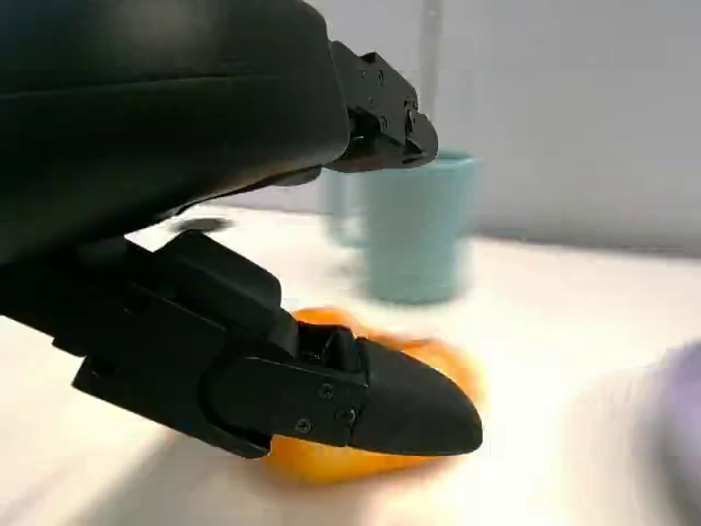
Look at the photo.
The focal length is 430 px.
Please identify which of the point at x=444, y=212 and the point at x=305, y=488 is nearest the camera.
the point at x=305, y=488
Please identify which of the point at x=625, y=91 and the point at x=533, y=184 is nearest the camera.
the point at x=625, y=91
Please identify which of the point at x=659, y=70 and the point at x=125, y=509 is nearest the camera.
the point at x=125, y=509
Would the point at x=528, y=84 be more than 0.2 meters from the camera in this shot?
yes
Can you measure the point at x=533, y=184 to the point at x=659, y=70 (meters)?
0.133 meters
